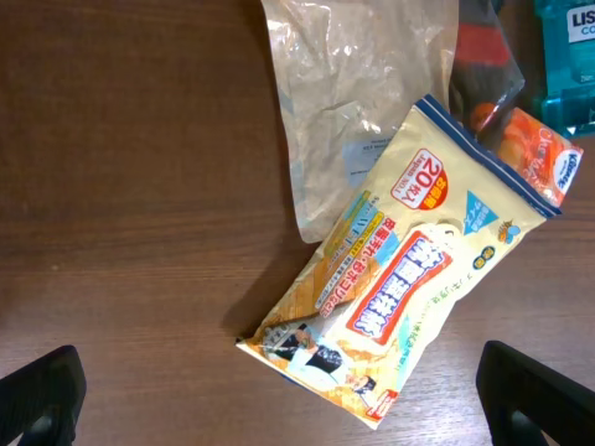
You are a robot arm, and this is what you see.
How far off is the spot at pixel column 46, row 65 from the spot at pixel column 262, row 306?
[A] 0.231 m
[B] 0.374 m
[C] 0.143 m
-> [A] 0.231 m
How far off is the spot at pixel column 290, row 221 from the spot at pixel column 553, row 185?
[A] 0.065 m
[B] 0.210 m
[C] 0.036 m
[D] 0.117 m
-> [B] 0.210 m
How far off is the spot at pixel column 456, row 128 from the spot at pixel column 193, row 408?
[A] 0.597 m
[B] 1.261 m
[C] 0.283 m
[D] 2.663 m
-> [C] 0.283 m
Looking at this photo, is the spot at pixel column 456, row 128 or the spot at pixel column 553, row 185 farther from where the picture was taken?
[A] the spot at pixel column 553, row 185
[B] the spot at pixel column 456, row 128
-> [A] the spot at pixel column 553, row 185
